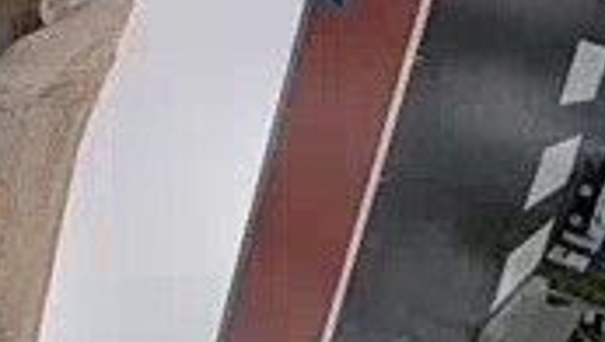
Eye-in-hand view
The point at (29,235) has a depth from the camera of 0.3m.
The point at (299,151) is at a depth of 2.5m.
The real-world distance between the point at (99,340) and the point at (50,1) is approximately 0.2m.
